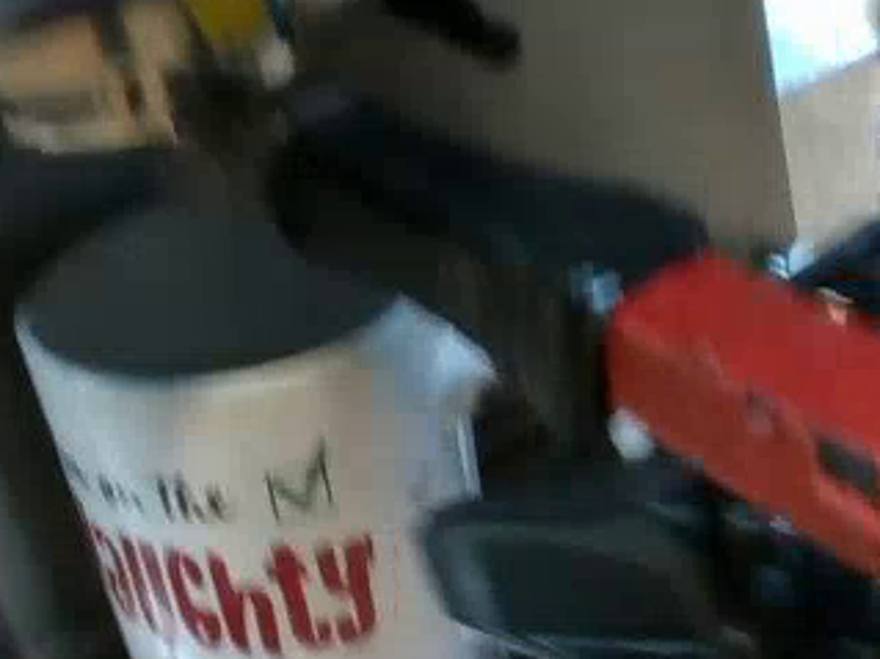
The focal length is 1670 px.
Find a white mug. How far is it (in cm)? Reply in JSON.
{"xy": [260, 417], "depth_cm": 29.5}
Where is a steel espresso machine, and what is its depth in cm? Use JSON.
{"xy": [335, 89], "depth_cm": 25.6}
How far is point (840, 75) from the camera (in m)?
0.543
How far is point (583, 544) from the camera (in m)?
0.247
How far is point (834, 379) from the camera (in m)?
0.191
